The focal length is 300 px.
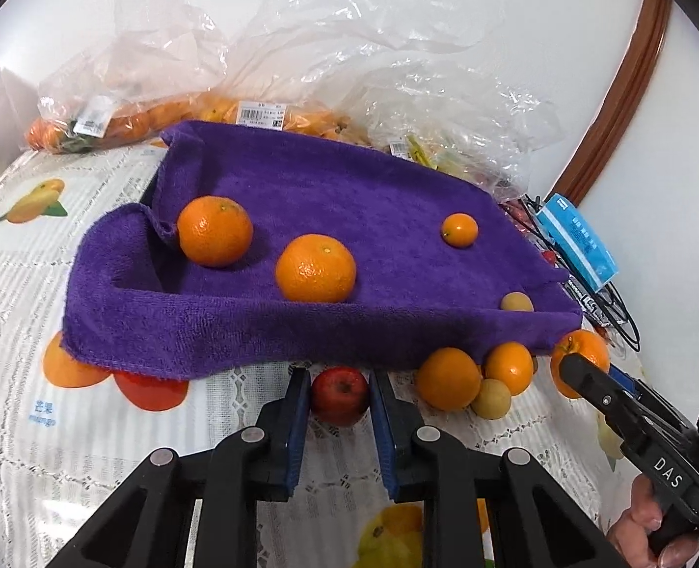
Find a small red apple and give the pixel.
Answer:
[340,392]

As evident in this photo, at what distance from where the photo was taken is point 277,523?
3.36 inches

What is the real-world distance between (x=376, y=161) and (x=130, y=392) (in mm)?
282

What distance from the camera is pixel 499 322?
6.36 inches

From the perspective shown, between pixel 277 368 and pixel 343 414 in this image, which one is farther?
pixel 277 368

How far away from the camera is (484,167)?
318mm

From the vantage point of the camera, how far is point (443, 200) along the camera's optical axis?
1.068 feet

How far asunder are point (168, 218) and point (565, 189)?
75.0 centimetres

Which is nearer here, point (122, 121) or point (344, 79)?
point (122, 121)

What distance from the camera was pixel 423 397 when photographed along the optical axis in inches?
5.64

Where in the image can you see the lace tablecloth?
(49,426)

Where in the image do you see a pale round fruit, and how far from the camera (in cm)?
(517,301), 20.7 cm

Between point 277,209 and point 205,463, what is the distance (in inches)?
7.15

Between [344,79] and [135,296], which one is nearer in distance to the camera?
[135,296]

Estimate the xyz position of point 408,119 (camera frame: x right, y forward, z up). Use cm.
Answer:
(6.6, 29.2, 18.1)

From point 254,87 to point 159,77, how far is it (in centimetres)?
10.9

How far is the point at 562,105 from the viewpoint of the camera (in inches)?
16.32

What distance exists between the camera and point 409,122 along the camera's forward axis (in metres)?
0.294

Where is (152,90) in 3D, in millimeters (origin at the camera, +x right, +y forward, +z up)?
(-166, 178, 171)

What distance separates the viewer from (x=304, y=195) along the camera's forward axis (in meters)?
0.240
